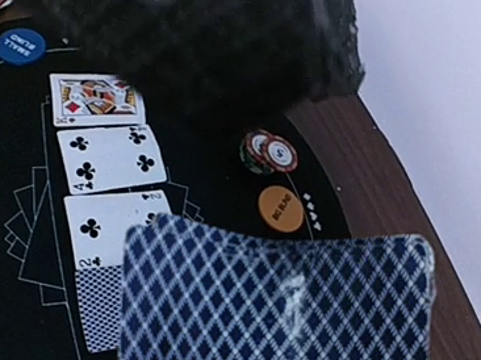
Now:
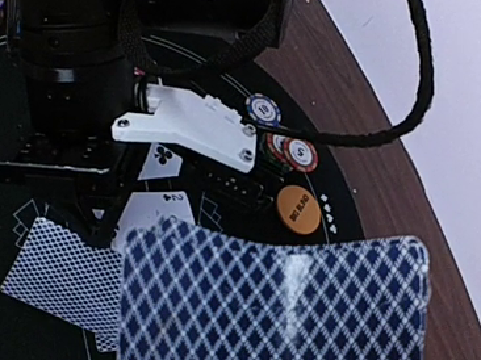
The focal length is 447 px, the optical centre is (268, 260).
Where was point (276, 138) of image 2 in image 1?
[255, 141]
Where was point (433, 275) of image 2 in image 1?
hidden
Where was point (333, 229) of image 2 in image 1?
[317, 226]
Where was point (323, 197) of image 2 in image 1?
[306, 196]
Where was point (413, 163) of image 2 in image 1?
[399, 160]
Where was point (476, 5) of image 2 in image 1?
out of view
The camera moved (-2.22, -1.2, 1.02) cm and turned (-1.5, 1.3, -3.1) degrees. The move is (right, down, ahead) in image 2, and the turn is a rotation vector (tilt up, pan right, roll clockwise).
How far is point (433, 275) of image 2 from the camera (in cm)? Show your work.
In image 1: hidden, so can't triangulate
Depth ≈ 50.2 cm
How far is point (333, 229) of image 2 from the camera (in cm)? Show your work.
In image 1: (317, 226)
Lens distortion: small
Corrected for the turn = (317, 226) rotated by (1.5, -1.3, 3.1) degrees = (309, 217)
Shift in x = 309 - 333 = -24 px
Pixels from centre = 309 - 268 = 41 px
Depth = (focal length × move right - pixels from centre × move ahead) / shift = (447 × (-2.22) - 41 × 1.02) / (-24) = (-992.34 - 41.82) / (-24) = -1034.16 / (-24) = 43.1 cm
